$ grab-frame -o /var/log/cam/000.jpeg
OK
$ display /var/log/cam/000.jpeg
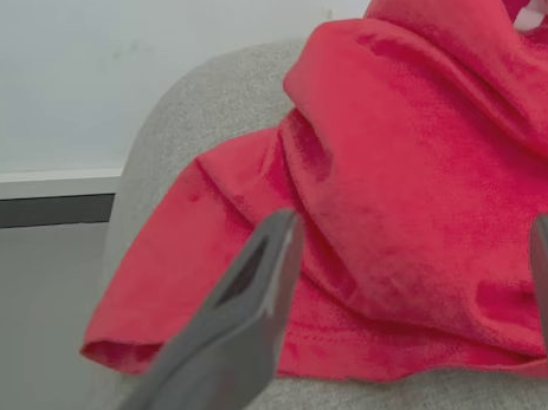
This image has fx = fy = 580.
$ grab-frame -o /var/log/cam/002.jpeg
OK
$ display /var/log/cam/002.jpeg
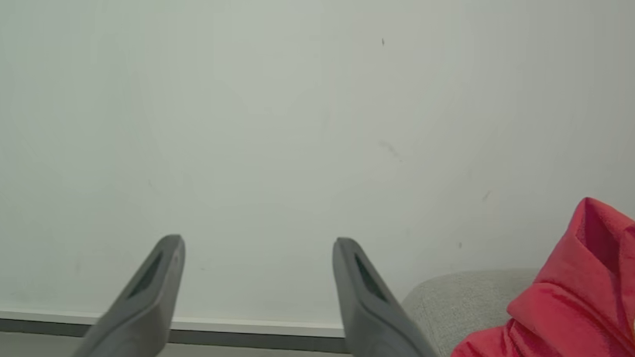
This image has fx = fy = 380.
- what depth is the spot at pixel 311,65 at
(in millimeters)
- Around 614 mm.
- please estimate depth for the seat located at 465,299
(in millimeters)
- Around 410 mm.
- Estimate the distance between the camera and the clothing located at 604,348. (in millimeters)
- Around 271 mm.
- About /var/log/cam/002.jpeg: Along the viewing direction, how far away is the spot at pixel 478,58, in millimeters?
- Around 608 mm.
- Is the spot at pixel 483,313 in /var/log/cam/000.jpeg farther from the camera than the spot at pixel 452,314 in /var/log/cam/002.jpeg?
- Nope.
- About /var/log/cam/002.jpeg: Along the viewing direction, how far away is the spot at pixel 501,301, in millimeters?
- Around 391 mm.
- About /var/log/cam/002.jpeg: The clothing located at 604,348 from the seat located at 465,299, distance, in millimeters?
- Around 146 mm.
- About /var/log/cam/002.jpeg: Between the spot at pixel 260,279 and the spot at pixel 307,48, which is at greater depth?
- The spot at pixel 260,279.
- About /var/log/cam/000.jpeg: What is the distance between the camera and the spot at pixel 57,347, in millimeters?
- Around 593 mm.
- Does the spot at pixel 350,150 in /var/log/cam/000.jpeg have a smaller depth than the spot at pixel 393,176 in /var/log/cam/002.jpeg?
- Yep.
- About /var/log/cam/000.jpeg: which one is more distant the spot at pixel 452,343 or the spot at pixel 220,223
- The spot at pixel 220,223.
